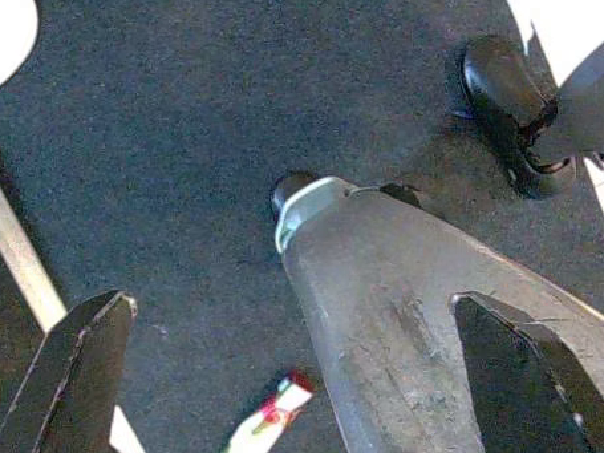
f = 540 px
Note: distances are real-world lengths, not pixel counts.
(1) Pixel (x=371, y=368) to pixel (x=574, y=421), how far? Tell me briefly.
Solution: The estimated distance from pixel (x=574, y=421) to pixel (x=371, y=368) is 6.0 cm.
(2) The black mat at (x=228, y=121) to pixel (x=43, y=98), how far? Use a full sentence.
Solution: The estimated distance from pixel (x=43, y=98) to the black mat at (x=228, y=121) is 20.5 cm.
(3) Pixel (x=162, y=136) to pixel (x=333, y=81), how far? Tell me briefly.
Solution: The estimated distance from pixel (x=333, y=81) to pixel (x=162, y=136) is 19.9 cm.
